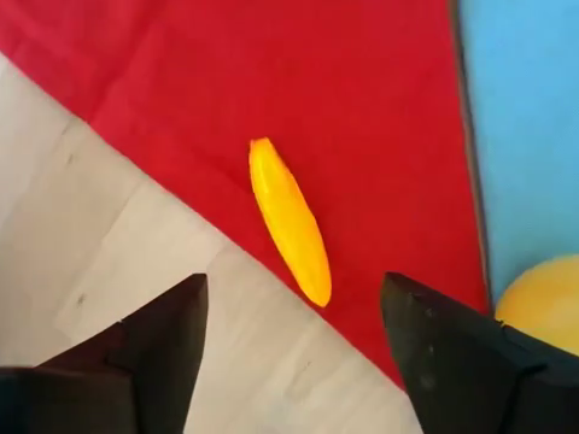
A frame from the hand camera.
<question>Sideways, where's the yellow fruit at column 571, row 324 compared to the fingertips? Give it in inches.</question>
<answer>Right: 3.1 inches</answer>
